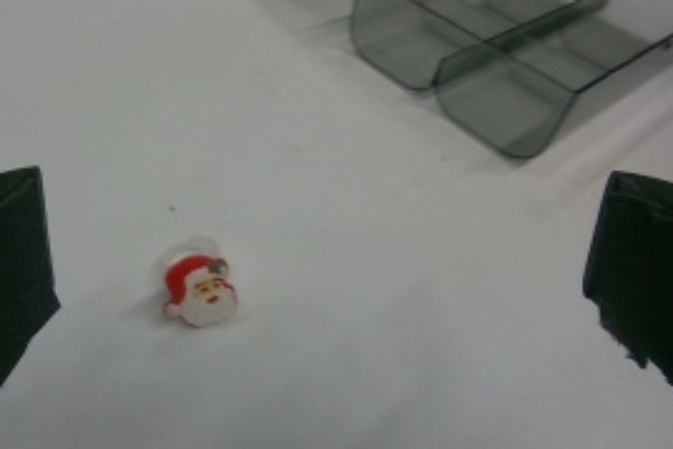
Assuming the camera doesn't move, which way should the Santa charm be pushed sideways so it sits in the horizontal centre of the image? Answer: right
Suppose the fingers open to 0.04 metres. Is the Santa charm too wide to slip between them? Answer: no
